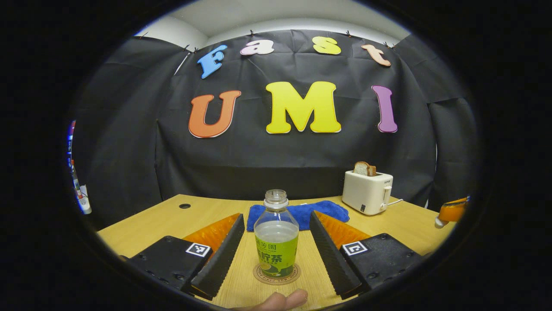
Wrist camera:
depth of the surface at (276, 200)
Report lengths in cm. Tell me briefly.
The depth is 14 cm.

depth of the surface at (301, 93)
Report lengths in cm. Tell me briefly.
The depth is 52 cm.

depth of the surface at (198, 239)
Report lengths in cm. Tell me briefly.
The depth is 8 cm.

